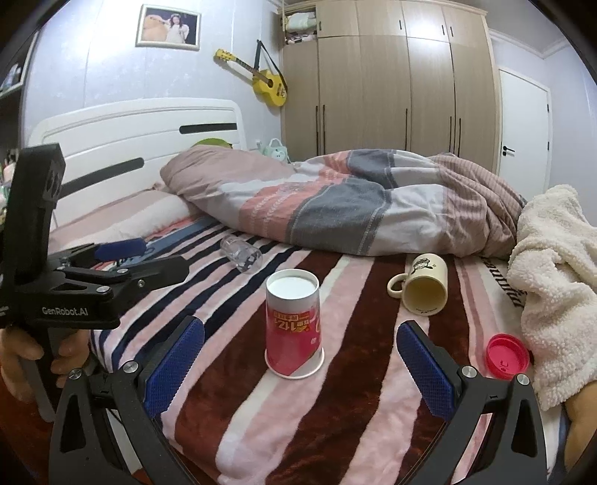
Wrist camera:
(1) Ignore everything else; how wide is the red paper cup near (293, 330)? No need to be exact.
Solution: 6 cm.
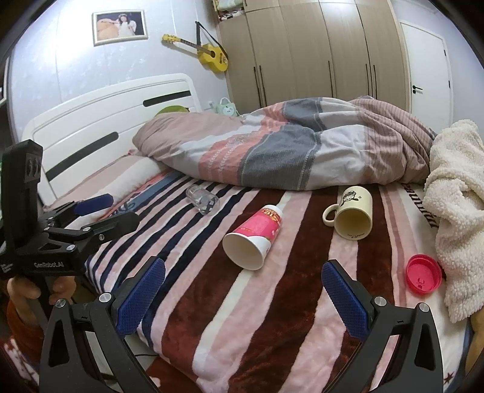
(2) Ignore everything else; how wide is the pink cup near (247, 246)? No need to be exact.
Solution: 7 cm.
